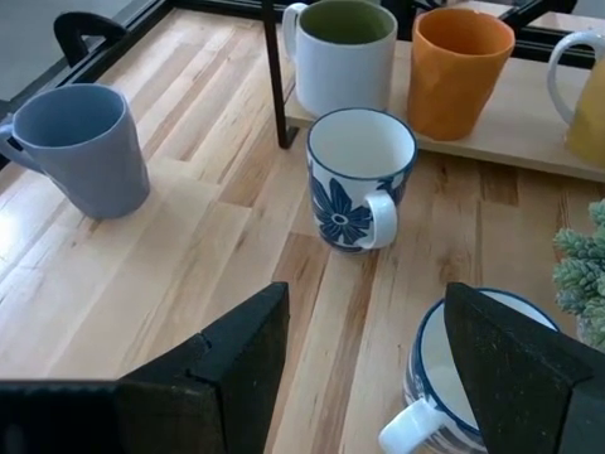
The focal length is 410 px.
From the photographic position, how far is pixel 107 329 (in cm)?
34.1

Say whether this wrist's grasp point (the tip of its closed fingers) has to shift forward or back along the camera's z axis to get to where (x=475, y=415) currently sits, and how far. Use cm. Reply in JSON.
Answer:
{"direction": "back", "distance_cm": 2.2}

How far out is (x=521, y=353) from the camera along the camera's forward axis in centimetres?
6.8

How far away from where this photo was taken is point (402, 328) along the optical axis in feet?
1.091

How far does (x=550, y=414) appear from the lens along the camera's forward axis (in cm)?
6.1

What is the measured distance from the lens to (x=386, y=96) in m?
0.416

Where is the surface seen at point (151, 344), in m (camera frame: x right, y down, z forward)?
(-0.118, 0.094, 0.332)

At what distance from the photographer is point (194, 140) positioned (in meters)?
0.485

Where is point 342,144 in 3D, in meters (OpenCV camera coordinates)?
(0.034, -0.069, 0.343)

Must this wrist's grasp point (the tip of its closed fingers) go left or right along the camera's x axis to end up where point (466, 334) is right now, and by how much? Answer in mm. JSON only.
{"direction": "right", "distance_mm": 18}

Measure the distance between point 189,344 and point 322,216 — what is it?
284 millimetres

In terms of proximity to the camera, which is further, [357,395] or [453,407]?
[357,395]

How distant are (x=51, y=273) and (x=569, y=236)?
427 millimetres

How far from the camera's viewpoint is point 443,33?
0.385 m

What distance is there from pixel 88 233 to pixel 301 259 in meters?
0.205

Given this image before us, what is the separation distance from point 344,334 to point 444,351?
11.9 cm

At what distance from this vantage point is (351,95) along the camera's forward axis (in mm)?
390

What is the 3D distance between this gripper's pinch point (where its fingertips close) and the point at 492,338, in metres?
0.036

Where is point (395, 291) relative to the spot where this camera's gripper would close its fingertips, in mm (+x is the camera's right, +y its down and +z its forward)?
(63, 37, 246)

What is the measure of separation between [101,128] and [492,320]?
40.6 centimetres

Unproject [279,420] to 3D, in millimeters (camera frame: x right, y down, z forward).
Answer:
(-16, 139, 292)

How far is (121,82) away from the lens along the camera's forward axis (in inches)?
22.08

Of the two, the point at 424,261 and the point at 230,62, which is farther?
the point at 230,62

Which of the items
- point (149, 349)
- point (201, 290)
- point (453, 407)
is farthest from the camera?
point (201, 290)

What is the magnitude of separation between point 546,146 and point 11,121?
1.622 ft

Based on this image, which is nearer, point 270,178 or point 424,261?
point 424,261

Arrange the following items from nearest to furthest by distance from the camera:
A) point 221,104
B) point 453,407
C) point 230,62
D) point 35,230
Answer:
point 453,407 < point 35,230 < point 221,104 < point 230,62
